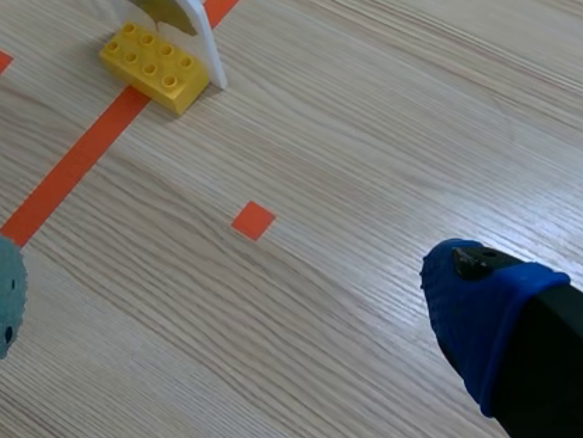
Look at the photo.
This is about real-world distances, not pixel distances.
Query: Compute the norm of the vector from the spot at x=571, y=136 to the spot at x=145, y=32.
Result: around 0.281 m
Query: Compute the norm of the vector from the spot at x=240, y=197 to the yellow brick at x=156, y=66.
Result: around 0.099 m
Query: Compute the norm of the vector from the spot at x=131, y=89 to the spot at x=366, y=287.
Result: around 0.205 m
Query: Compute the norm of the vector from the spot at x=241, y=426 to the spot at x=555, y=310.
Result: around 0.229 m
